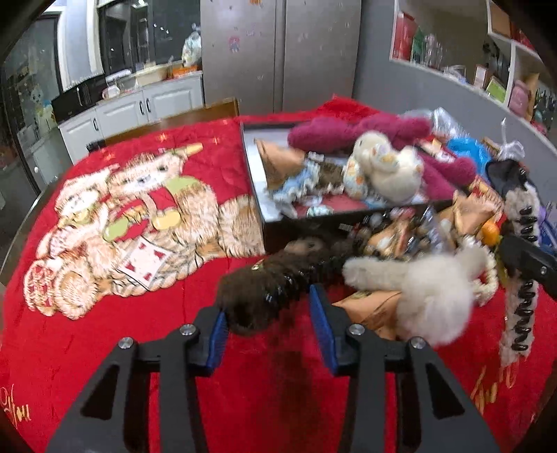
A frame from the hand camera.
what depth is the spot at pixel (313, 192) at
roughly 21.8 centimetres
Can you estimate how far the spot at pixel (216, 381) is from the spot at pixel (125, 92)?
roughly 184.4 centimetres
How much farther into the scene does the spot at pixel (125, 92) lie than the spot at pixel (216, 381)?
roughly 94.8 centimetres
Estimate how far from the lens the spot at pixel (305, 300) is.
roughly 15.1 centimetres
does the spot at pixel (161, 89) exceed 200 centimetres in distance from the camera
no
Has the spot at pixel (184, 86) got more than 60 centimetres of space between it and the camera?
yes
